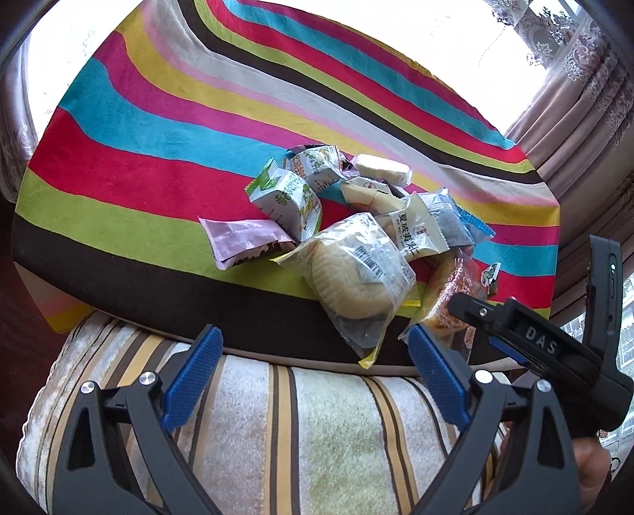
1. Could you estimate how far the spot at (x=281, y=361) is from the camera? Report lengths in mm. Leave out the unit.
153
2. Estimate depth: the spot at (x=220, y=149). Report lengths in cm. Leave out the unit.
22.5
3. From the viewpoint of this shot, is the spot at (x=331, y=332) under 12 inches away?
Yep.
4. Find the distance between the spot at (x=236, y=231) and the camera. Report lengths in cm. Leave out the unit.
14.2
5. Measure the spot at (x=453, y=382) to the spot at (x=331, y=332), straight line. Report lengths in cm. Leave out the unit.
11.3
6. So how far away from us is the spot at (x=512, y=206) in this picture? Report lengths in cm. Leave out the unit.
38.4
